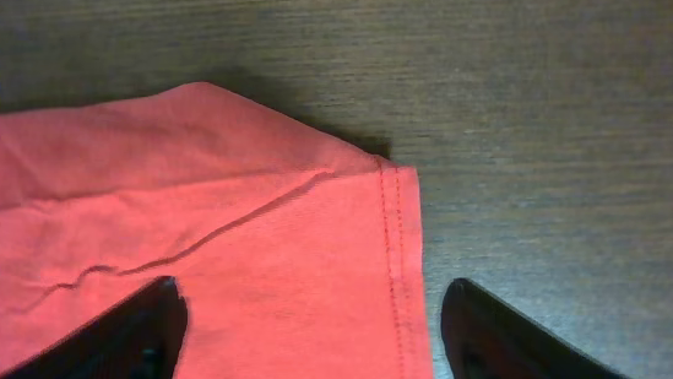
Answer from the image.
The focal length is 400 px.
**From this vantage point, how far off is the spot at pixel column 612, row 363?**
roughly 177 mm

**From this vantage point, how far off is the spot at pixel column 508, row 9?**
roughly 166 mm

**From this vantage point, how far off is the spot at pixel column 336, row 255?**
roughly 171 mm

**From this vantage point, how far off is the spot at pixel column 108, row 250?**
roughly 169 mm

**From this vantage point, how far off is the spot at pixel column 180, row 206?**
roughly 168 mm

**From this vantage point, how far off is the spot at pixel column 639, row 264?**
roughly 174 mm

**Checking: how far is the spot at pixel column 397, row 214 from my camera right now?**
roughly 168 mm

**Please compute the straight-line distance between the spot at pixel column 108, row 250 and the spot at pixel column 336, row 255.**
roughly 100 mm

